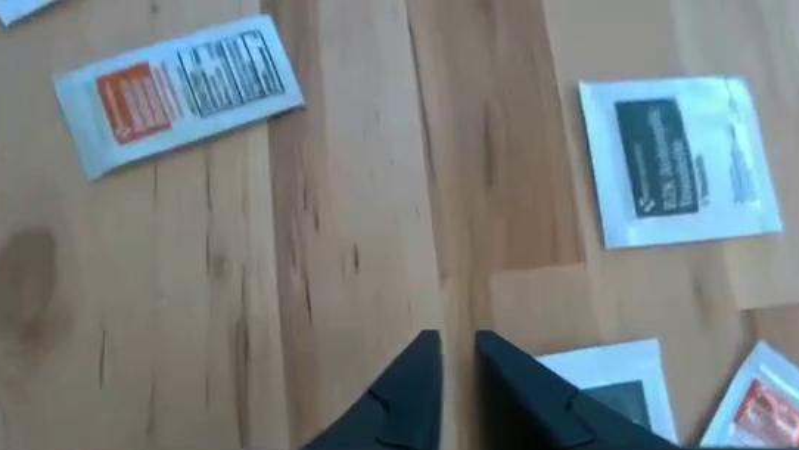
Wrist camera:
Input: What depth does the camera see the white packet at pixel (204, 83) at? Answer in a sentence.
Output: The range from the camera to the white packet at pixel (204, 83) is 5.4 inches.
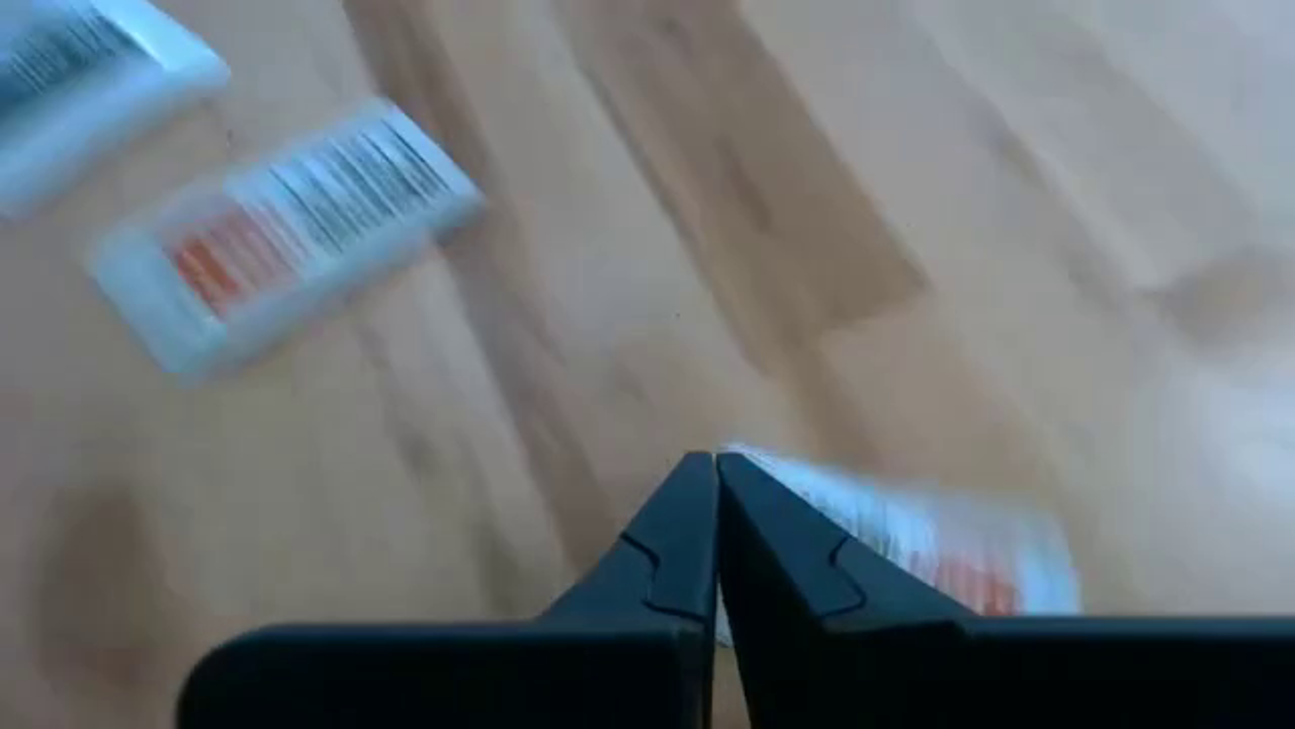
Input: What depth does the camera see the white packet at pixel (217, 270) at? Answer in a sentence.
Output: The range from the camera to the white packet at pixel (217, 270) is 4.6 inches.
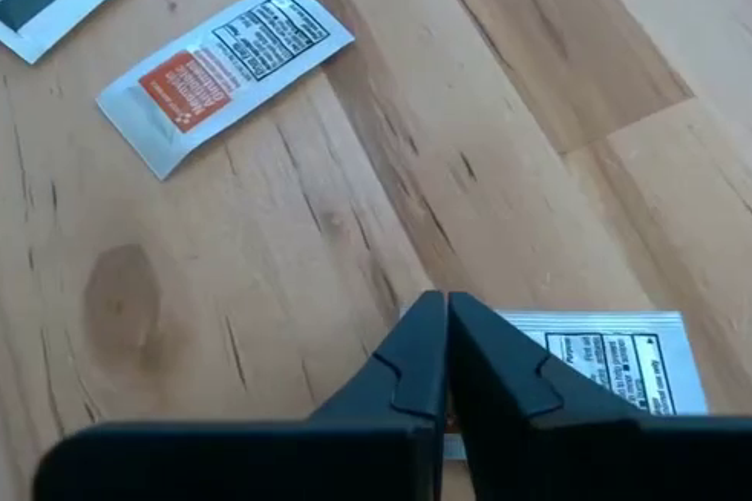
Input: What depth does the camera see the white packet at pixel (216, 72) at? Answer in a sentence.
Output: The range from the camera to the white packet at pixel (216, 72) is 4.0 inches.
